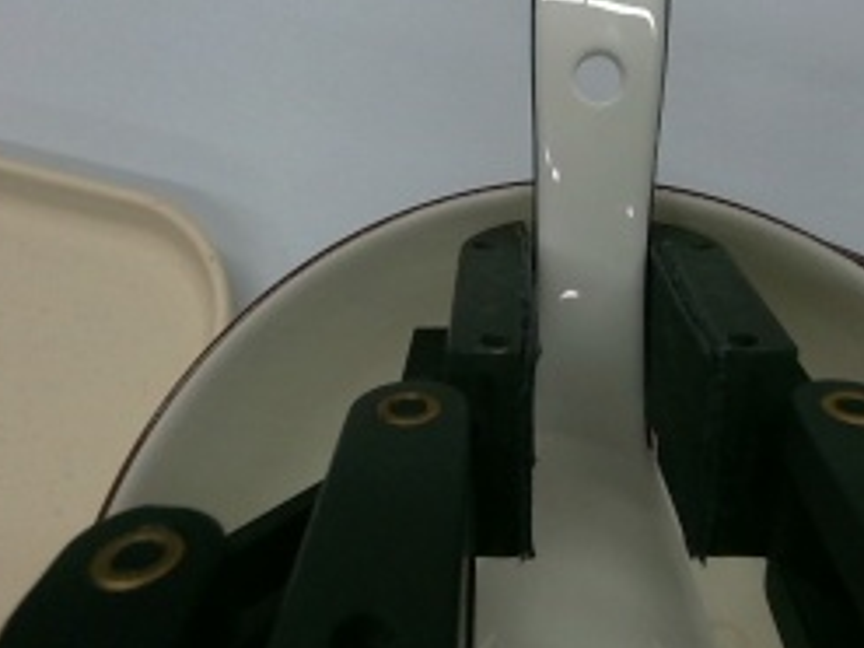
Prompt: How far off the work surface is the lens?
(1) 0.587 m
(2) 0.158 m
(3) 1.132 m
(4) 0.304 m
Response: (2) 0.158 m

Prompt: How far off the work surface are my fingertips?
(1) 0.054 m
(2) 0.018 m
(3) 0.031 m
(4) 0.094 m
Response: (1) 0.054 m

